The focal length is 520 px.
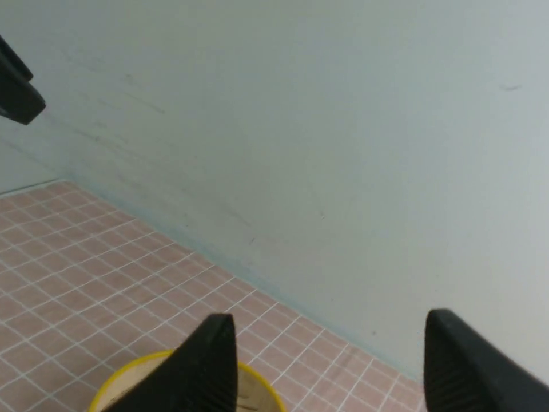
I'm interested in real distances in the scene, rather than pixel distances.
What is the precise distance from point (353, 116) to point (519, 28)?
0.240 meters

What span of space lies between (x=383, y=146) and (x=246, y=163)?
0.247m

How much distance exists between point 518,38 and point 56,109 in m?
0.888

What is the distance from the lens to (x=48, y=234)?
0.978 m

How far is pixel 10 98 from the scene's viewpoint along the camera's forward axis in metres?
0.370

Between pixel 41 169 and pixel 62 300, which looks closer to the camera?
pixel 62 300

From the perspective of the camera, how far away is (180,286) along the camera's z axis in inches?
35.85

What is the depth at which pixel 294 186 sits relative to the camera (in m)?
0.835

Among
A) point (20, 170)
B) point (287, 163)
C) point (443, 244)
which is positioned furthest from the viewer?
point (20, 170)

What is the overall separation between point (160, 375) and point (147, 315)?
77.5 centimetres

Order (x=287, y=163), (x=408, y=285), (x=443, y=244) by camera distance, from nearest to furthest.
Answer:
1. (x=443, y=244)
2. (x=408, y=285)
3. (x=287, y=163)

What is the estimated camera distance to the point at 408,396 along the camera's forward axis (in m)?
0.772

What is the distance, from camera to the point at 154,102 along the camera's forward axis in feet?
3.110

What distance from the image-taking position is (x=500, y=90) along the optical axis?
0.628m

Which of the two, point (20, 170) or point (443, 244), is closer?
point (443, 244)

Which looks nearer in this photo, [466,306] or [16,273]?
[466,306]

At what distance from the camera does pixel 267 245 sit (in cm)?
89.8

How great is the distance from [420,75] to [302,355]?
0.453 meters

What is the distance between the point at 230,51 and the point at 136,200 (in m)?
0.375

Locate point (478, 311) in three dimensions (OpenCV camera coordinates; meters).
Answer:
(0.291, 0.150, 0.723)

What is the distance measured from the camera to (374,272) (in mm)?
799

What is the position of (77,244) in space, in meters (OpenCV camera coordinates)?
(-0.355, 0.069, 0.966)

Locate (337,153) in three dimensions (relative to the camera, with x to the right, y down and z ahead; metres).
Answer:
(0.094, -0.079, 0.776)
